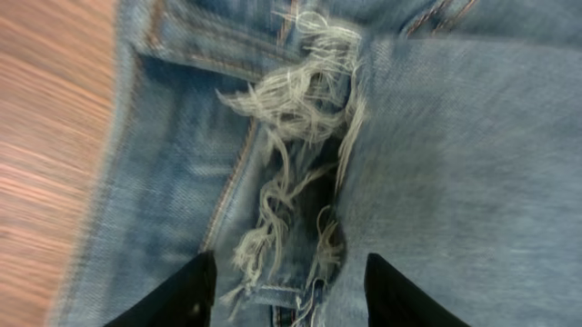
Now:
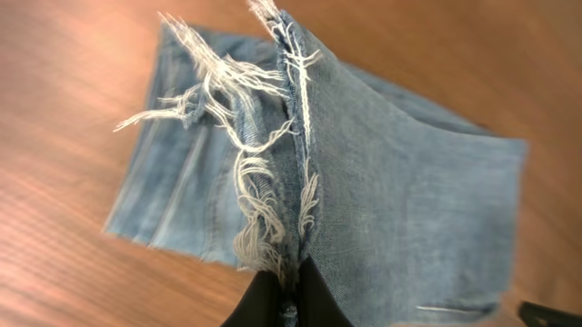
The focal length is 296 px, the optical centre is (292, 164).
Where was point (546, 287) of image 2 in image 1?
out of view
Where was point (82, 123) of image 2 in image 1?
out of view
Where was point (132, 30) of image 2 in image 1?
out of view
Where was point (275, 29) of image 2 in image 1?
out of view
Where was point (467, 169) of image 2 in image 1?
out of view
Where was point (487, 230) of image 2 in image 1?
out of view
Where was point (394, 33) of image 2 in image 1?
out of view
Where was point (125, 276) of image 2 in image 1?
out of view
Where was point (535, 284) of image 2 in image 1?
out of view
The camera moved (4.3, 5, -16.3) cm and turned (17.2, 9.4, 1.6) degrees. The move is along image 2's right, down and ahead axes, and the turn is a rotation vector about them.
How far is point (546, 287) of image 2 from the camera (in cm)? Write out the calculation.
Same point in image 1: out of view, so can't triangulate
Depth by eye ≈ 45.7 cm
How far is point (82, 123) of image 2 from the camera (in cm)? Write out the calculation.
Same point in image 1: out of view, so can't triangulate
Depth by eye ≈ 25.3 cm
